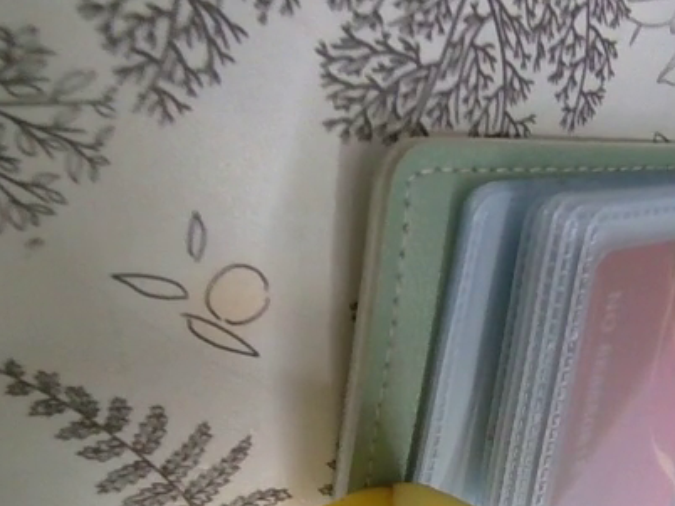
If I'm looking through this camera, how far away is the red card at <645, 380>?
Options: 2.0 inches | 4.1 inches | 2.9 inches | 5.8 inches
4.1 inches
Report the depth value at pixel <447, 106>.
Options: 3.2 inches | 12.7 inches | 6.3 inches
3.2 inches
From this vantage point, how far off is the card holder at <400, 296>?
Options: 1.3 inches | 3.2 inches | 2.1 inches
3.2 inches
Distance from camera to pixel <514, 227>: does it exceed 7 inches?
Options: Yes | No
No
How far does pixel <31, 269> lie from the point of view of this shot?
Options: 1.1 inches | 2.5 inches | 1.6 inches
2.5 inches
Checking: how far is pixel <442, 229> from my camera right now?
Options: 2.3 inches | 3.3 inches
3.3 inches
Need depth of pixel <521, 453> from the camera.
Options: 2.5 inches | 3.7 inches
3.7 inches
